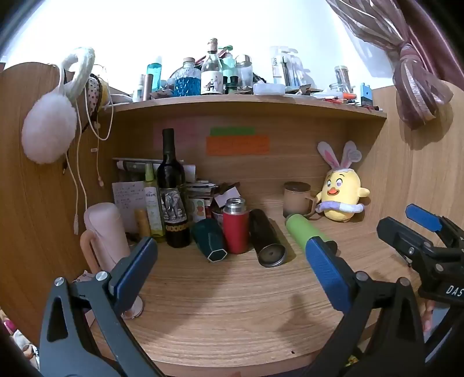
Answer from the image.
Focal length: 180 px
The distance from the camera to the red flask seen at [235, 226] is 38.5 cm.
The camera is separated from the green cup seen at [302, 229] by 40.1 cm.
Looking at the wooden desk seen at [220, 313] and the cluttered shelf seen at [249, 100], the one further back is the cluttered shelf.
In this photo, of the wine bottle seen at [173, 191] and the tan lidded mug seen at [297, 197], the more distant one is the tan lidded mug.
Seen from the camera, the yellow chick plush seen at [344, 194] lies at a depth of 47.4 cm.
